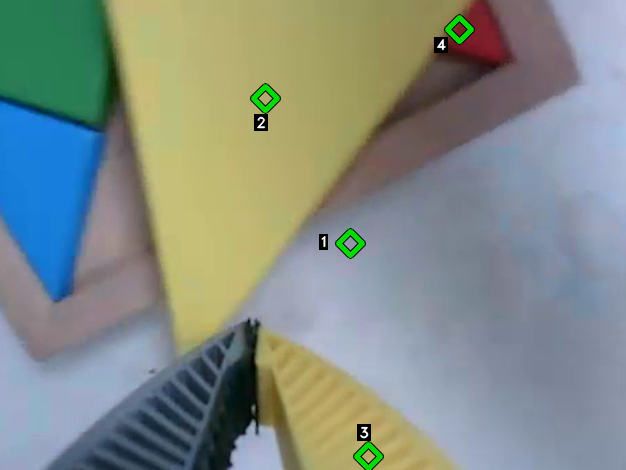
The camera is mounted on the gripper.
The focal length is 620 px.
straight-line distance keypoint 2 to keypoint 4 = 3.9cm
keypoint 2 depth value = 10.8cm
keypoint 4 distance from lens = 11.5cm
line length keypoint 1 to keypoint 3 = 4.9cm
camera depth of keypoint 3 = 9.1cm
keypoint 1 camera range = 12.9cm
